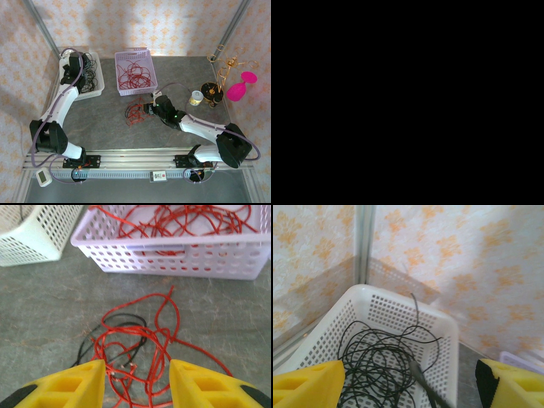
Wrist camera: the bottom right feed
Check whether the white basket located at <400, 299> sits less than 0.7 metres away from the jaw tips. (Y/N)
Y
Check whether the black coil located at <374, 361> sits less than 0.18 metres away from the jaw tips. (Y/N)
N
